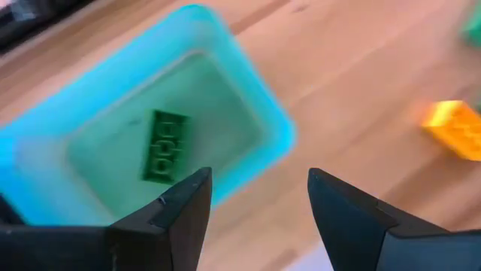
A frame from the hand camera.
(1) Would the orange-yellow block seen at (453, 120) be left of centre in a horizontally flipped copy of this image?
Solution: yes
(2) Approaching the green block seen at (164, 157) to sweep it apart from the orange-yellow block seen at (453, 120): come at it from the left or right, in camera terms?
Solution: right
